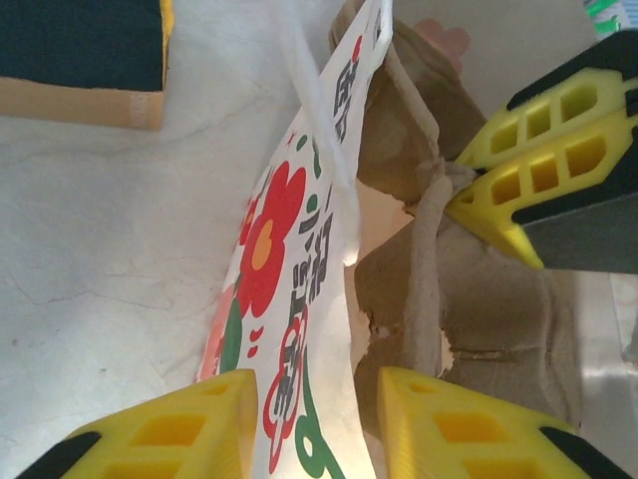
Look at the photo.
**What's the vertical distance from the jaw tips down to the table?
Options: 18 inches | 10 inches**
10 inches

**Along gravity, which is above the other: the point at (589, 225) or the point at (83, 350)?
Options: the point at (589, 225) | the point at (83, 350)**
the point at (589, 225)

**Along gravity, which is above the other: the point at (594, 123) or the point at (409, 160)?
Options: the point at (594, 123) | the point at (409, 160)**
the point at (594, 123)

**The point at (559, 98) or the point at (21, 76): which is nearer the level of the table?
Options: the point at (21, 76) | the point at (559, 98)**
the point at (21, 76)

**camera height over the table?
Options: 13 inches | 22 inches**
13 inches

